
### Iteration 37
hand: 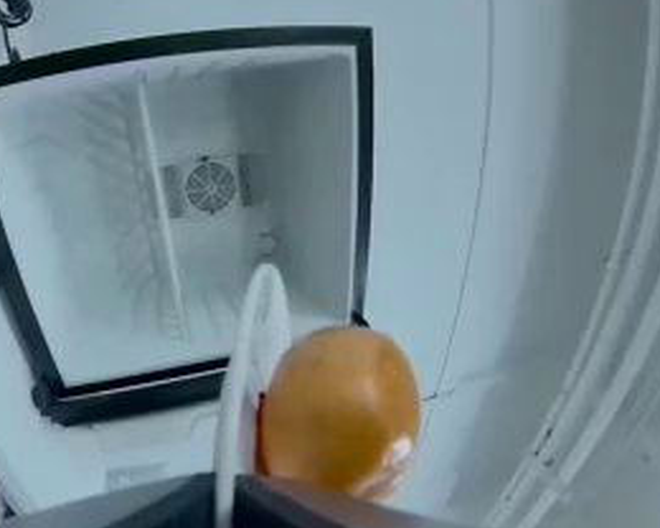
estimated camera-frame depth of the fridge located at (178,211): 0.589m
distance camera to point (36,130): 0.430m
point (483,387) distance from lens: 2.014m
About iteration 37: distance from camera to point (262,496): 0.090m
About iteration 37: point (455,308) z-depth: 1.578m

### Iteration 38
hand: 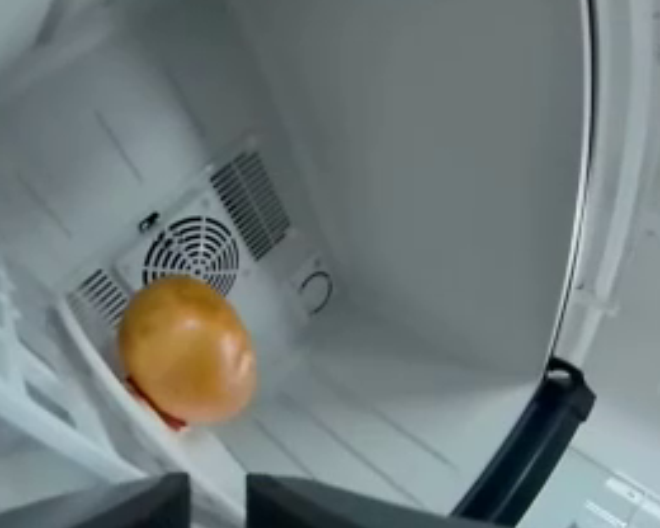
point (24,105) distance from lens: 0.160m
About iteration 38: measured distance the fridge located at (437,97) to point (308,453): 0.291m
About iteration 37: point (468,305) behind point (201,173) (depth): 1.037m
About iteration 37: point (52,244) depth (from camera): 0.449m
